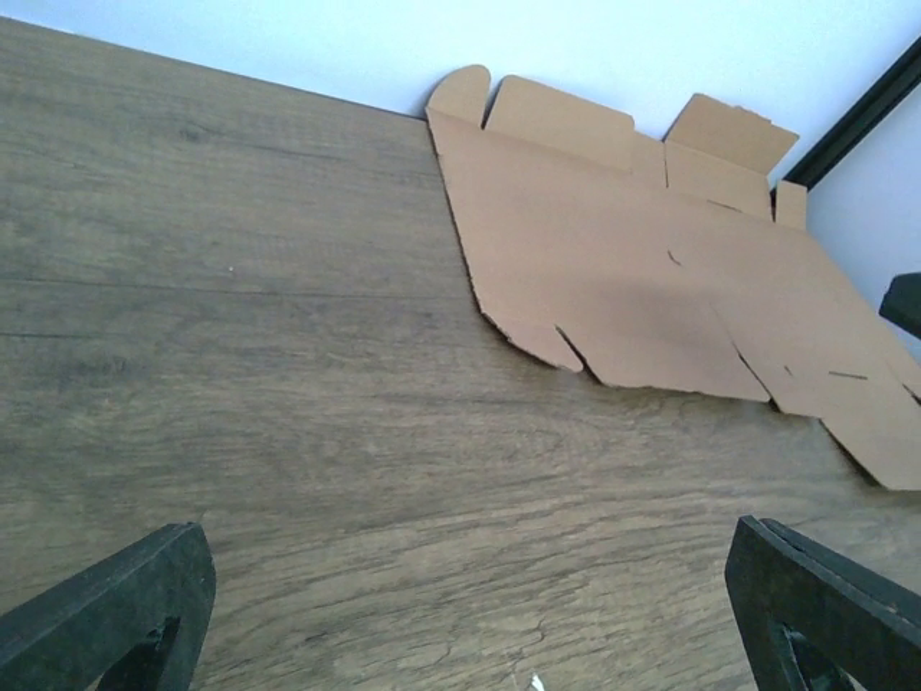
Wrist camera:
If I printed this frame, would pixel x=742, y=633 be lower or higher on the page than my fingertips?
Lower.
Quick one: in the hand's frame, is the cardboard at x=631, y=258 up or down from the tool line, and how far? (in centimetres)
Down: 6.4cm.
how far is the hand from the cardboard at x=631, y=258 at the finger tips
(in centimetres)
44.3cm.
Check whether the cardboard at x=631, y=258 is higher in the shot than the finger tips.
Yes.
